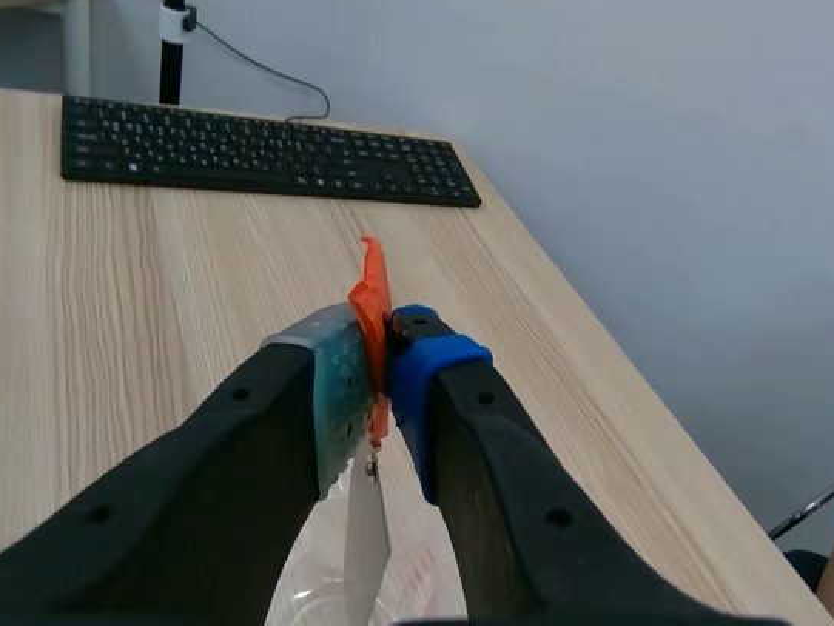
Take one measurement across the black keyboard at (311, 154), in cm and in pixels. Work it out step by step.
Physical size ≈ 40.7 cm
Opposite edges: (63, 137), (461, 165)
Size in the image = √((461 − 63)² + (165 − 137)²) = 399 px
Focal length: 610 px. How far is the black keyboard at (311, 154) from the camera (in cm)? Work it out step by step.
Depth = focal length × physical size / size in the image = 610 × 40.7 / 399 = 62.2 cm
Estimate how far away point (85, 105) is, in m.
0.55
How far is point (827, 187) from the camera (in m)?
0.71
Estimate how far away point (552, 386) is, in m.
0.52
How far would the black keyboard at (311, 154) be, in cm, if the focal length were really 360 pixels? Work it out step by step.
Depth = focal length × physical size / size in the image = 360 × 40.7 / 399 = 36.7 cm
